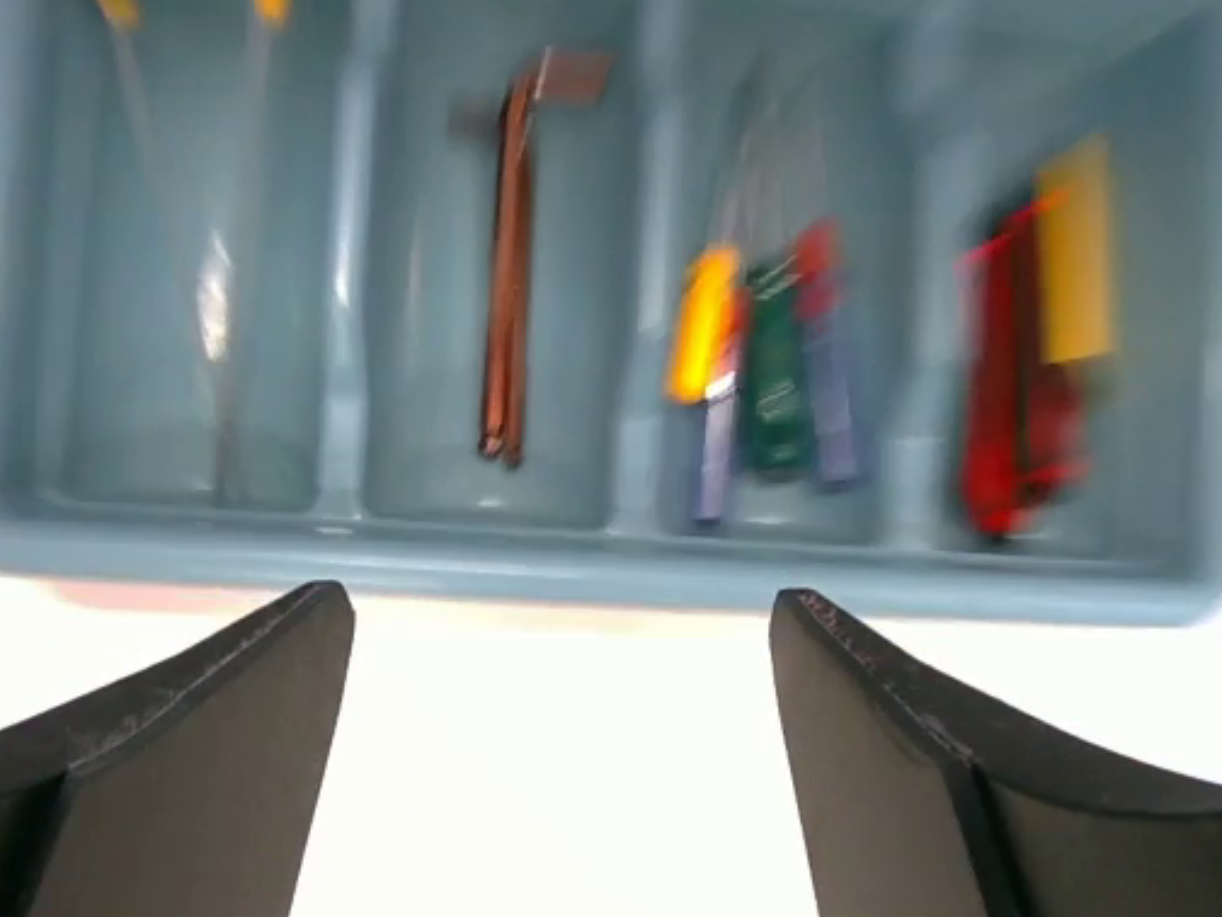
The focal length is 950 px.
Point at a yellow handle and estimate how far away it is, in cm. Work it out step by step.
Location: (714, 275)
Opposite edges: (688, 404), (717, 249)
Apparent span = √((717 - 688)² + (404 - 249)²) = 158 px
Real span ≈ 7.8 cm
Distance = focal length · real span / apparent span = 950 · 7.8 / 158 = 46.9 cm
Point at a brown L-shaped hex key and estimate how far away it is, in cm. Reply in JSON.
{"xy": [568, 76], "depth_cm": 45.8}
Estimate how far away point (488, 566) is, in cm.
37.3
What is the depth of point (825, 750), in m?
0.119
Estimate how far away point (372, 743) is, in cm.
45.0
